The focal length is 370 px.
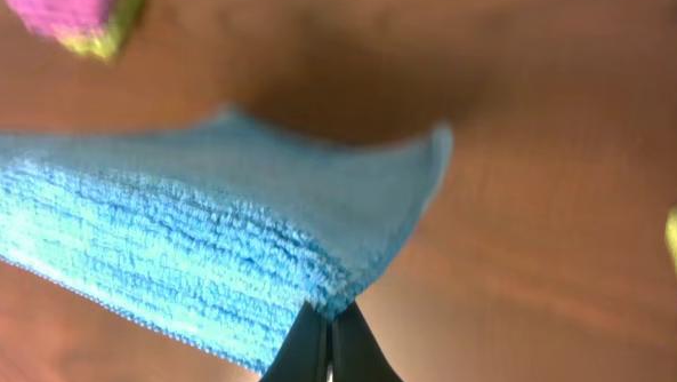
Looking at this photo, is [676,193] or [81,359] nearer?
[676,193]

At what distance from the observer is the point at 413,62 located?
0.364 m

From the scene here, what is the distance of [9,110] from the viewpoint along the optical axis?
554 mm

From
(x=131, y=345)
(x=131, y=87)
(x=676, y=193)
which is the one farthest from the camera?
(x=131, y=87)

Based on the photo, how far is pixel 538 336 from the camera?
0.993ft

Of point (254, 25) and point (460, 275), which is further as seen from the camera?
point (254, 25)

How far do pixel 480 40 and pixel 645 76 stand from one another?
0.132m

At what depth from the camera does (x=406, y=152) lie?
1.158 feet

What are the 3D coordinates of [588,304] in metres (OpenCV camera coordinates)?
(0.195, 0.089, 0.295)

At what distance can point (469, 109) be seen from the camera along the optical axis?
1.122 ft

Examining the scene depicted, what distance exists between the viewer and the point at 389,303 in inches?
13.44

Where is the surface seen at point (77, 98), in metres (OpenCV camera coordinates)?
(-0.374, -0.131, 0.509)

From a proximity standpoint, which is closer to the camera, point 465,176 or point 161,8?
point 465,176

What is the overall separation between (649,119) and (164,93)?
1.629 ft

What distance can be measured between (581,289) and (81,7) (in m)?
0.592

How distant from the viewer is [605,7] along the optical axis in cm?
31.9

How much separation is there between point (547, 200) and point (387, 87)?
176mm

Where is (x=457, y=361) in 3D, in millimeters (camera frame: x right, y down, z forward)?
(101, 145, 318)

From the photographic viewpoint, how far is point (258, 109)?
0.412 m

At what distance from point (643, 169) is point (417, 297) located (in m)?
0.205

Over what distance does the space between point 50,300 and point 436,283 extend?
0.494 m

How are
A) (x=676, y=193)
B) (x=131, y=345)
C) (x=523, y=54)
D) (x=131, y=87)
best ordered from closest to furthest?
1. (x=676, y=193)
2. (x=523, y=54)
3. (x=131, y=345)
4. (x=131, y=87)

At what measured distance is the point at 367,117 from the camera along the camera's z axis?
37.1 centimetres
